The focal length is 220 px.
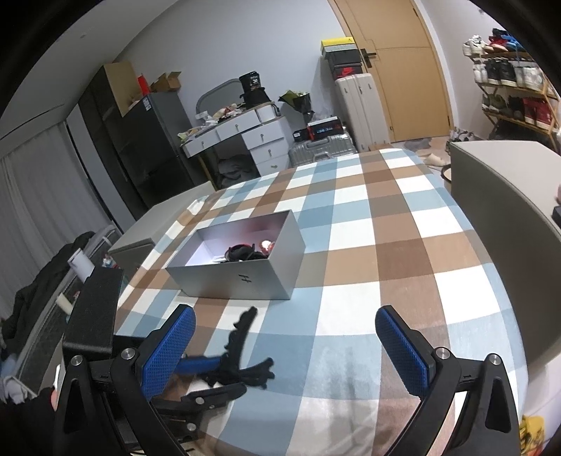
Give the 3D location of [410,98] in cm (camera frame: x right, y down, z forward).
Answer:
(121.5, -142.7, 151.3)

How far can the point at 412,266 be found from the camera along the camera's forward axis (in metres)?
0.21

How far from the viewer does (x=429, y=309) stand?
6.48 inches

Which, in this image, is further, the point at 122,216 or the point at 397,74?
the point at 122,216

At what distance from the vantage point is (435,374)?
5.3 centimetres

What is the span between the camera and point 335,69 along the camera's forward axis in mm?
1247

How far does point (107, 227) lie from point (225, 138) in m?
1.36

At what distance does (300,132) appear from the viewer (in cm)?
148.6

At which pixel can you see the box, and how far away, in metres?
[242,277], 0.238 metres

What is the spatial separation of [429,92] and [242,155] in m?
2.08

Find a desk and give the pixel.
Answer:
[245, 137]

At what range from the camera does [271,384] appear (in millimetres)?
166

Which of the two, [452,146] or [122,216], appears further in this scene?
[122,216]

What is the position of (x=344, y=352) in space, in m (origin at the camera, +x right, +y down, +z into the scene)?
(0.051, 0.096, 0.169)

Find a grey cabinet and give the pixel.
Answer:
(508, 196)

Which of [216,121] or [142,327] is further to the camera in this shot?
[216,121]

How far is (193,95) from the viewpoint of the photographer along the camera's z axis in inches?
70.36

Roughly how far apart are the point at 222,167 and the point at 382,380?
2.19 metres

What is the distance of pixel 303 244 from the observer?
0.992ft

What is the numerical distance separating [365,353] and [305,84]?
218.5cm
